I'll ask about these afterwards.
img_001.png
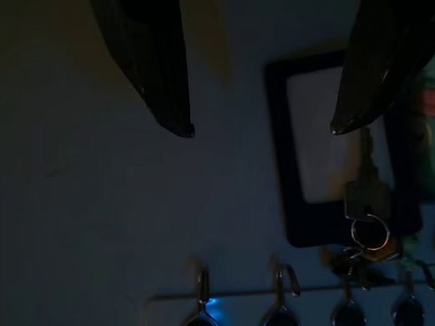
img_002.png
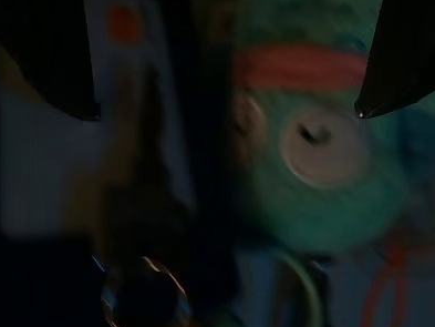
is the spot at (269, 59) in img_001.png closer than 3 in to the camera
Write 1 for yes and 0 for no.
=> 0
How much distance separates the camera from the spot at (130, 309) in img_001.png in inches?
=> 6.5
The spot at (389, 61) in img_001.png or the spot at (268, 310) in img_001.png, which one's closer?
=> spot at (389, 61) in img_001.png
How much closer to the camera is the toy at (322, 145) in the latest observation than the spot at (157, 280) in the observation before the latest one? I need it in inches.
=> 1.1
